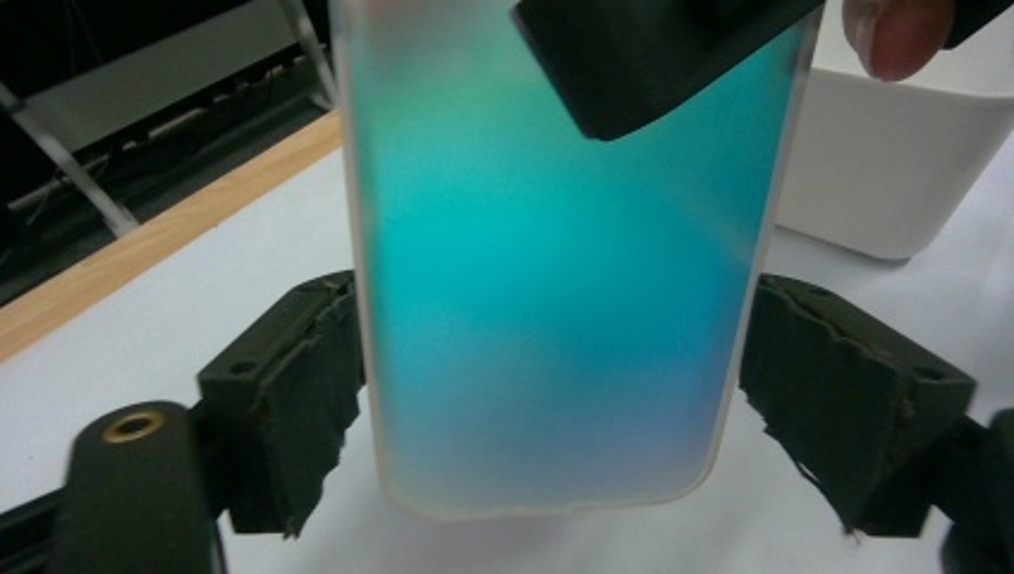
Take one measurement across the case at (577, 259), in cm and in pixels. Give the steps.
Physical span ≈ 6.0 cm
Edges: (357, 259), (761, 259)
Span in pixels = 761 - 357 = 404 px
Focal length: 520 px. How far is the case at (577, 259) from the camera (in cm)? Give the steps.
Distance from the camera = focal length × physical span / span in pixels = 520 × 6.0 / 404 = 7.7 cm
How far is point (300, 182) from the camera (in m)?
0.38
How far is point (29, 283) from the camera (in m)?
1.39
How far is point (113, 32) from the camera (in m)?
1.39
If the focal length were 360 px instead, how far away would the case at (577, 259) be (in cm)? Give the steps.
Distance from the camera = focal length × physical span / span in pixels = 360 × 6.0 / 404 = 5.3 cm
